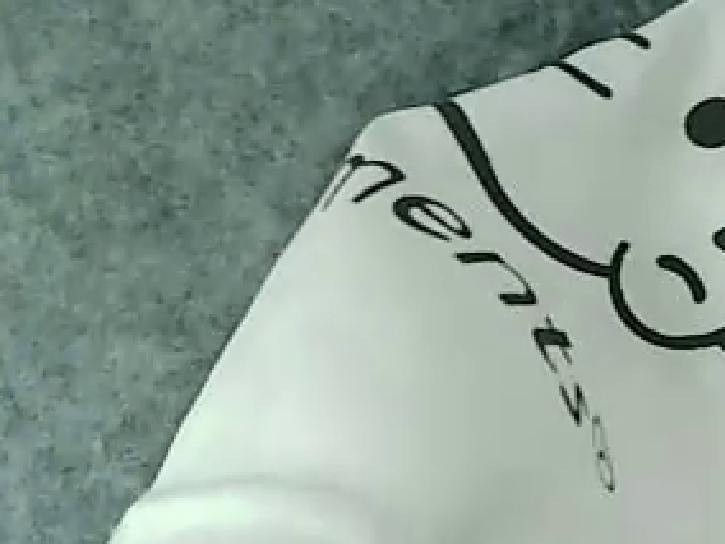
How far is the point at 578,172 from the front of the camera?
174 mm

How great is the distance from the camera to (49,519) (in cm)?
20.3

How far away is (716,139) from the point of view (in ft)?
0.571

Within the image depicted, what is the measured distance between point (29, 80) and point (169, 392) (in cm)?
5.6

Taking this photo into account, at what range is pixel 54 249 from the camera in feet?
0.655

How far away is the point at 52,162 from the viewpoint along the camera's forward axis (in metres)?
0.200

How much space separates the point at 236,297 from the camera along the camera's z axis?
19.7 centimetres

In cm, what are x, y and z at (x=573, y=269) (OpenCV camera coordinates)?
(3.2, 0.0, 17.2)

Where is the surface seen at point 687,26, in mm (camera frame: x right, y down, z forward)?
(51, -38, 182)

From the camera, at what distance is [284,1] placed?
19.5cm

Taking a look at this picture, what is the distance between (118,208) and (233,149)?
21 millimetres

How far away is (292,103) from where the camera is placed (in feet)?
0.642

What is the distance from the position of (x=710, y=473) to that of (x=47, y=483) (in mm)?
111

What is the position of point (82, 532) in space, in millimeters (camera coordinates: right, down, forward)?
(-48, 45, 203)

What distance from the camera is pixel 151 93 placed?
198mm
